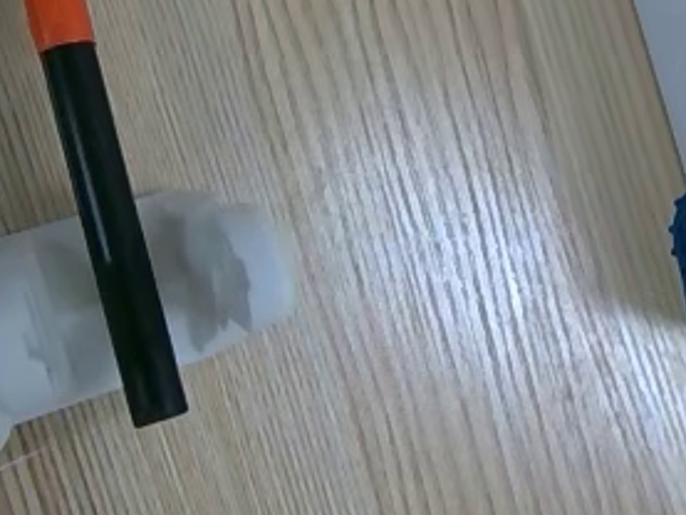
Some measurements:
spatial distance the spot at (508, 337) to the rod @ (53, 1) (m): 0.142
the rod @ (53, 1) depth estimate (m): 0.199
farther from viewpoint the spot at (268, 271) vs the spot at (672, 189): spot at (672, 189)
